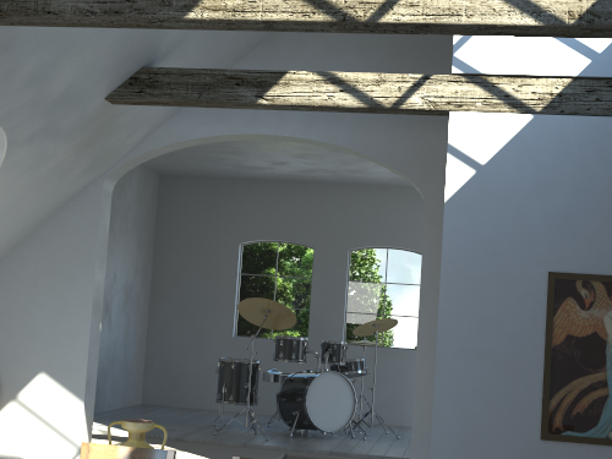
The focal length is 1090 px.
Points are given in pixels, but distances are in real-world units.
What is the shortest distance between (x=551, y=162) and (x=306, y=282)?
23.0 feet

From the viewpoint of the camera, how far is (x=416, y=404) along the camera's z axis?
8.18 m

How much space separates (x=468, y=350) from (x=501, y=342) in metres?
0.21

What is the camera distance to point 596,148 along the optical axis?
693cm

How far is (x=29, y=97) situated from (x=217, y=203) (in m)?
7.25

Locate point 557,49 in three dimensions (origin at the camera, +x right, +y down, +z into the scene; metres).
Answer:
(1.61, -1.15, 7.03)

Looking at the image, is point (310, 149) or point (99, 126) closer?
point (99, 126)

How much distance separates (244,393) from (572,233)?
5.19 metres

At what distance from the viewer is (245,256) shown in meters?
13.8

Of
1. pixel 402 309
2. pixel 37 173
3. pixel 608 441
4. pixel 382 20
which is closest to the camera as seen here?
pixel 382 20

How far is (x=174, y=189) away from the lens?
45.7 ft

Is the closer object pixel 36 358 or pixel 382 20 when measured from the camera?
pixel 382 20

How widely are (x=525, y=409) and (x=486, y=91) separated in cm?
204

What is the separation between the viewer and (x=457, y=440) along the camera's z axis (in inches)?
271

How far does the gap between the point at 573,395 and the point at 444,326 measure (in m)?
0.89

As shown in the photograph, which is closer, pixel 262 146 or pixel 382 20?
pixel 382 20

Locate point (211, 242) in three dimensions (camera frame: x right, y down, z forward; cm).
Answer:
(-121, 17, 1380)

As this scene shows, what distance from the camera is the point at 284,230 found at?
13.7 metres

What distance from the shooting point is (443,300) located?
22.9 ft

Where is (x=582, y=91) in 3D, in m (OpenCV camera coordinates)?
(1.76, -0.88, 7.00)

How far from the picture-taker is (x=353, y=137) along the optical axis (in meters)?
8.45

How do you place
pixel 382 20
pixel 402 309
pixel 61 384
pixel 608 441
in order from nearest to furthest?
1. pixel 382 20
2. pixel 608 441
3. pixel 61 384
4. pixel 402 309

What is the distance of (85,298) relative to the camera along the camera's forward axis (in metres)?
8.61
